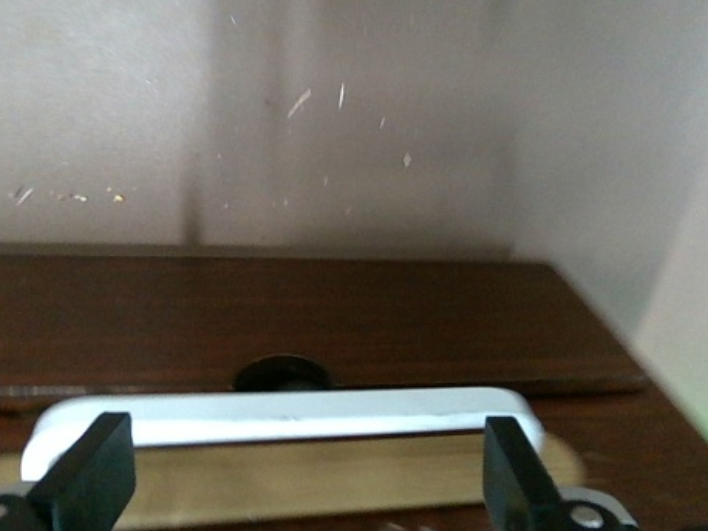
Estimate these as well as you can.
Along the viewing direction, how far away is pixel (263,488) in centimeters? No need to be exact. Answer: 20 cm
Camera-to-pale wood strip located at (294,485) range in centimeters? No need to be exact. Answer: 20 cm
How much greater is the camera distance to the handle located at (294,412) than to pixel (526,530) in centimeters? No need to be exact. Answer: 7 cm
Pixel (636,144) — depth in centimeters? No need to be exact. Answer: 34 cm
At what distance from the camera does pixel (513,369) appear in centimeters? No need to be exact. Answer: 26 cm
